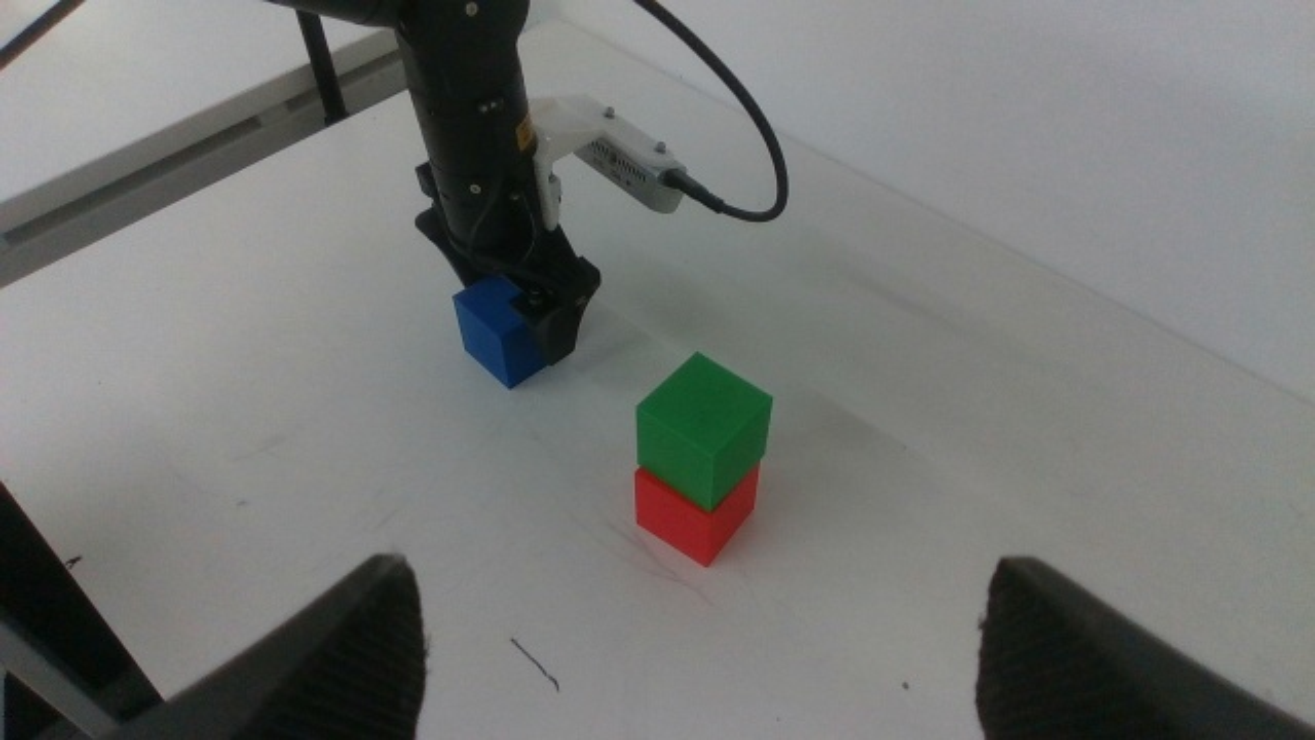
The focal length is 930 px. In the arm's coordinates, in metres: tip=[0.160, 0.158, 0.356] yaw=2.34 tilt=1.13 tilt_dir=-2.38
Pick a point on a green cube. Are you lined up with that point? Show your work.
Green cube: at (705, 412)
Going straight down, the gripper lands: below the image
Offset right in the image ≈ 0.019 m
Offset up in the image ≈ 0.247 m
Image right, in the arm's axes = (cos(yaw), sin(yaw)) = (cos(2.34), sin(2.34)) = (-0.696, 0.718)
Image up, in the arm's axes = (-sin(yaw), cos(yaw)) = (-0.718, -0.696)
Move = offset right * image right + offset up * image up = 0.019 * (-0.696, 0.718) + 0.247 * (-0.718, -0.696) = (-0.191, -0.158) m
Target = tip + move = (0.160, 0.158) + (-0.191, -0.158) = (-0.031, 0.000) m
Distance to move = sqrt((-0.191)^2 + (-0.158)^2) = 0.248 m
Lined up (within 0.02 m)? 0.248 >= 0.02, so no
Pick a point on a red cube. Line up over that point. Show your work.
Red cube: at (695, 531)
Going straight down, the gripper lands: below the image
Offset right in the image ≈ 0.016 m
Offset up in the image ≈ 0.225 m
Image right, in the arm's axes = (cos(yaw), sin(yaw)) = (cos(2.34), sin(2.34)) = (-0.696, 0.718)
Image up, in the arm's axes = (-sin(yaw), cos(yaw)) = (-0.718, -0.696)
Move = offset right * image right + offset up * image up = 0.016 * (-0.696, 0.718) + 0.225 * (-0.718, -0.696) = (-0.173, -0.145) m
Target = tip + move = (0.160, 0.158) + (-0.173, -0.145) = (-0.013, 0.013) m
Distance to move = sqrt((-0.173)^2 + (-0.145)^2) = 0.226 m
Lined up before moving (within 0.02 m)? 0.226 >= 0.02, so no
